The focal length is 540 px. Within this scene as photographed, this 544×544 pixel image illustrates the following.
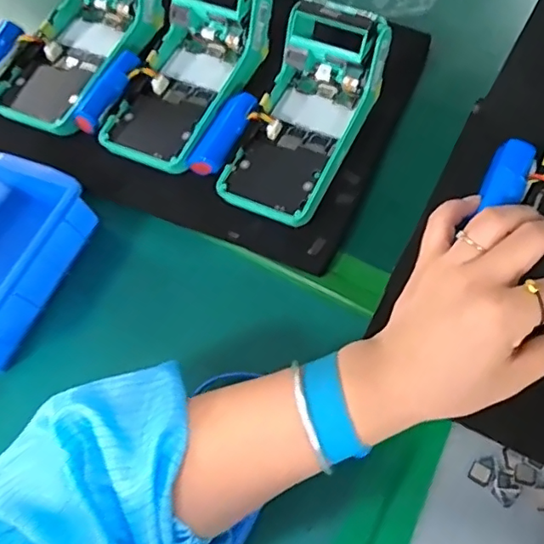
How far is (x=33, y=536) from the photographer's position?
0.286 meters

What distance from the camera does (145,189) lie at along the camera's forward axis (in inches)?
17.31

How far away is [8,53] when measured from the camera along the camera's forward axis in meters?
0.479

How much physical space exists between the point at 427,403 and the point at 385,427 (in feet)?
0.086

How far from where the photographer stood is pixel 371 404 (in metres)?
0.290

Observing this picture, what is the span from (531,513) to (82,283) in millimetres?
350

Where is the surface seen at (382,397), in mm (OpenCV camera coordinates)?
(61, 66, 288)

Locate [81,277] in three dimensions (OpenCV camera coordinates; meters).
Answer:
(-0.134, 0.001, 0.447)

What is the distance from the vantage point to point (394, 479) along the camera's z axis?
35.0cm

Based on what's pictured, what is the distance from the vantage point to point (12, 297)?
0.405 meters

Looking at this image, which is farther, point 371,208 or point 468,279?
point 371,208

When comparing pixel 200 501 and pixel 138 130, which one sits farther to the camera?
pixel 138 130

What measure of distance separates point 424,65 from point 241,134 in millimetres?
179

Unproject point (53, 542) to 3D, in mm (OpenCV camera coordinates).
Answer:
(-92, 119, 283)

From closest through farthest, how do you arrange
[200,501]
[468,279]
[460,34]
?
[468,279], [200,501], [460,34]

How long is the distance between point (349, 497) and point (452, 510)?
65 mm

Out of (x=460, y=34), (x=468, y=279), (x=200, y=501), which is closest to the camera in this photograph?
(x=468, y=279)

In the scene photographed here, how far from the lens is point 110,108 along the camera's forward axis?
448 millimetres

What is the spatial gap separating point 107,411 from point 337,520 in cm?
15.3

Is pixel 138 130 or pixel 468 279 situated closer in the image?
pixel 468 279

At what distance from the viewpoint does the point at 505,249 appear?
0.877 ft

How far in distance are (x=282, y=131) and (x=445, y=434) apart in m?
0.253

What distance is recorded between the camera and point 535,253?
261mm
